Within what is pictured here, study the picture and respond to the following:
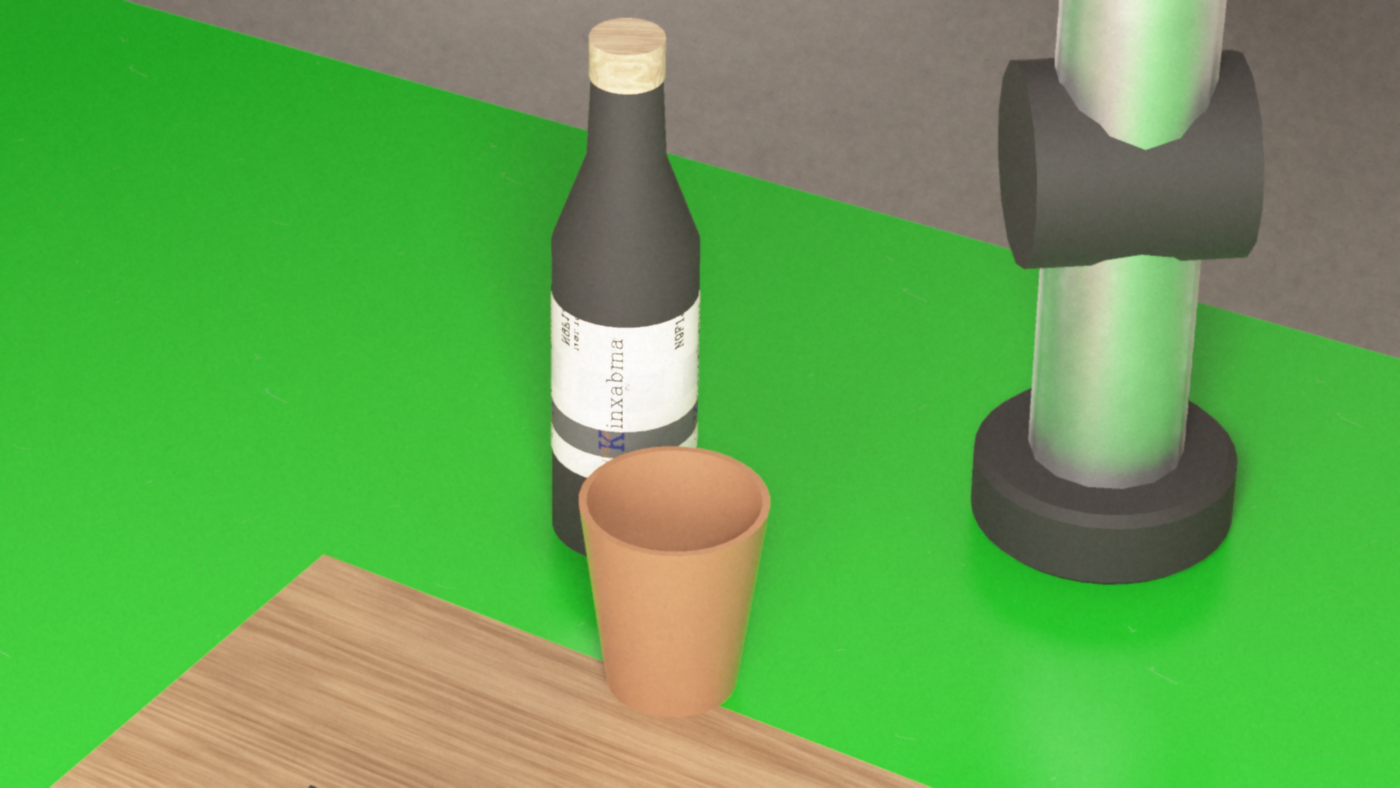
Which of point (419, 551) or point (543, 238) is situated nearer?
point (419, 551)

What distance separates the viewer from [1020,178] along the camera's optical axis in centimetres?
181.6

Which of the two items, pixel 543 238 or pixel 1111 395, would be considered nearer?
pixel 1111 395

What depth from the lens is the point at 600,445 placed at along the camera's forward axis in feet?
6.09

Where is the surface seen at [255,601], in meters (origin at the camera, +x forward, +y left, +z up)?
(1.862, 0.181, -0.084)

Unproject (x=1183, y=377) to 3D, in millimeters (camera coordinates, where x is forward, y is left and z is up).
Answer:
(1865, -197, 7)

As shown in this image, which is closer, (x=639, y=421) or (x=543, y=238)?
(x=639, y=421)

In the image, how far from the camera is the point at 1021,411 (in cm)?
192.3

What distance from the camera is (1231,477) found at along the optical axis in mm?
1891

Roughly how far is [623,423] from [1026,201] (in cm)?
18.7

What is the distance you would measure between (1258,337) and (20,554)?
0.56 metres

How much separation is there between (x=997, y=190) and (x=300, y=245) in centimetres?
153.8

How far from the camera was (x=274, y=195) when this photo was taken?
83.69 inches

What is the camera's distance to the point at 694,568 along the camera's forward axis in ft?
5.74

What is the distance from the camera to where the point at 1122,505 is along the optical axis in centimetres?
186.7

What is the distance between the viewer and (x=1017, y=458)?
189.4 cm

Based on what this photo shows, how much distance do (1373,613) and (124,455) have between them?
0.53 meters
